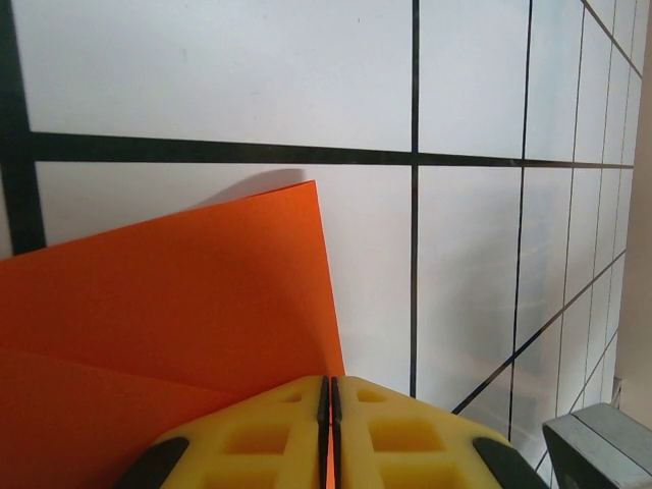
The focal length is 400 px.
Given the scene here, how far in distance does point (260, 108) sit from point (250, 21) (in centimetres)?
1.6

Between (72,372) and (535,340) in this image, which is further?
(535,340)

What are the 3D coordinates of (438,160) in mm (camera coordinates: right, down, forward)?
(38, -29, 135)

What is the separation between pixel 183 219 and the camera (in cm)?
6.9

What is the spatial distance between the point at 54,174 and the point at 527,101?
7.89 inches

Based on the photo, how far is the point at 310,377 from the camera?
8.8 cm

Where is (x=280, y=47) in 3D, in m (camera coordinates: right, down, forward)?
(-0.009, -0.041, 0.083)

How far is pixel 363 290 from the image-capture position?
110mm

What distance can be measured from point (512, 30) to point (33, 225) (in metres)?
0.19

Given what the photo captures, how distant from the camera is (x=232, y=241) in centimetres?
7.5

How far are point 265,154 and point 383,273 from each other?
0.172 feet

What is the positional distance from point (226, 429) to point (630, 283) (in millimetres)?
644

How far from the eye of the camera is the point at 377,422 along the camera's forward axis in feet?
0.23

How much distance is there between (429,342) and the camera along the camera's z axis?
14.1 cm

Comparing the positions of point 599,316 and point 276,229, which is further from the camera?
point 599,316

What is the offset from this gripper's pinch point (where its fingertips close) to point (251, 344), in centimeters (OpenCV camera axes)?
(-1.6, -1.5, -1.4)

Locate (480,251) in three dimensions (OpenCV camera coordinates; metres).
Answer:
(0.065, 0.002, 0.166)

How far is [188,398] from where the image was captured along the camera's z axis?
0.231 ft

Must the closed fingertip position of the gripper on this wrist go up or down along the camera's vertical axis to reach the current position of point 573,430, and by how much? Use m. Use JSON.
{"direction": "down", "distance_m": 0.024}

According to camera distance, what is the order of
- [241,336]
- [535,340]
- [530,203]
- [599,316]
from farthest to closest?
[599,316]
[535,340]
[530,203]
[241,336]

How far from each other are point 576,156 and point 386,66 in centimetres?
22.3

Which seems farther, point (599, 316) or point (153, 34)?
point (599, 316)

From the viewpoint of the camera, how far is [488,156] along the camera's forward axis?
0.16 meters

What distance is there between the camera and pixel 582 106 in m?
0.27

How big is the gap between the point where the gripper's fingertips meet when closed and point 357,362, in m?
0.02

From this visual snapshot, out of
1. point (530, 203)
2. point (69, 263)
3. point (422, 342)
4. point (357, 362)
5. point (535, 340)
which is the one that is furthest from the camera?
point (535, 340)

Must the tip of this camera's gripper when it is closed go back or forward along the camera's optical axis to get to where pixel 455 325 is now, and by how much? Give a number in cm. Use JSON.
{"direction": "forward", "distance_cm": 6.2}
